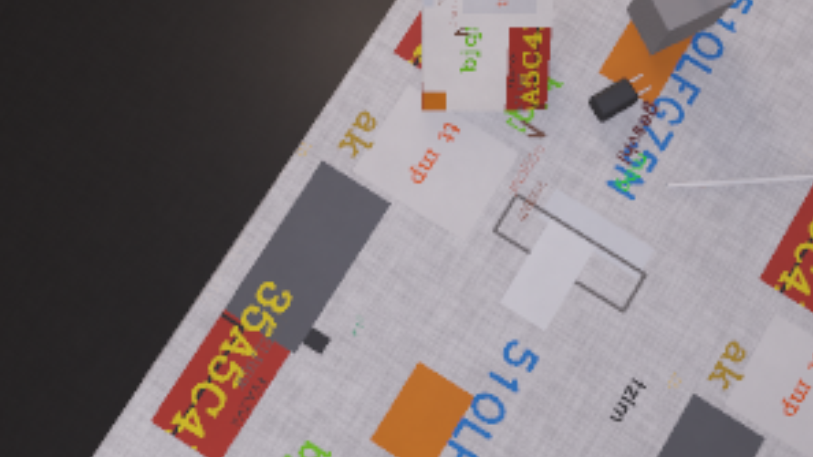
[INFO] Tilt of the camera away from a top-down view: 7°
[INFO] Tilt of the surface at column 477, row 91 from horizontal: 43°
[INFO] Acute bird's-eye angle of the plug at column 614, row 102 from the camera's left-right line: 30°
